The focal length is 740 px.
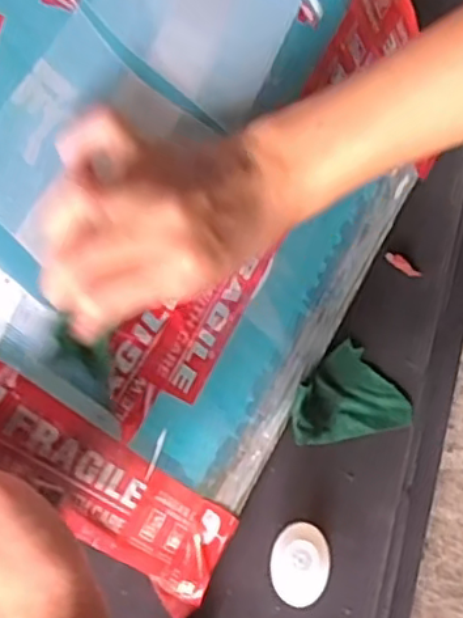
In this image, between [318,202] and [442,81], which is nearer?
[442,81]

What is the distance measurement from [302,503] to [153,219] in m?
0.250

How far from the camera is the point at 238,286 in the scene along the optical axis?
1.347 feet

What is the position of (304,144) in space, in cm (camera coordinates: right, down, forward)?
(3.3, -7.4, 32.8)

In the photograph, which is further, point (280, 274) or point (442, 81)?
point (280, 274)

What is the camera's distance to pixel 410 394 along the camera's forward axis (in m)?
0.491

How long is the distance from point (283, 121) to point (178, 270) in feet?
0.290

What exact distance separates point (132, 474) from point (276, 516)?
12.7 cm

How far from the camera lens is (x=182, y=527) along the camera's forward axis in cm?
41.9

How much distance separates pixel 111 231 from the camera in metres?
0.291

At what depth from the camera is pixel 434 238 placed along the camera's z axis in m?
0.523

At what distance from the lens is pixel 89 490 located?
361mm

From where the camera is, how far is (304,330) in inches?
18.39

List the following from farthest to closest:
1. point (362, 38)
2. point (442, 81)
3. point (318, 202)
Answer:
point (362, 38) → point (318, 202) → point (442, 81)

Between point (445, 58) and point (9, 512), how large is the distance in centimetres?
24.3

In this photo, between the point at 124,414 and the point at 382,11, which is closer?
the point at 124,414

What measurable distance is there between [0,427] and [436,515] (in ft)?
1.082

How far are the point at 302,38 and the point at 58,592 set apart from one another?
30.0cm

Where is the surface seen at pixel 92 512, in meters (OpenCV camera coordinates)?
(-0.067, 0.098, 0.366)

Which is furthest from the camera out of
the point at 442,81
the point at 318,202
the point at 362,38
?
the point at 362,38

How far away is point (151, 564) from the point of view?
1.332 ft

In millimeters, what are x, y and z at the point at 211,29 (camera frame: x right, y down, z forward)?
(-9, -134, 350)

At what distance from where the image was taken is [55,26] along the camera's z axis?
288 millimetres
